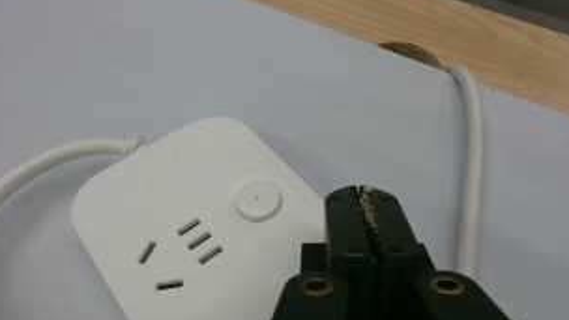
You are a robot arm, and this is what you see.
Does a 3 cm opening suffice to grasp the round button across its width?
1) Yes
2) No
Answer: 1) Yes
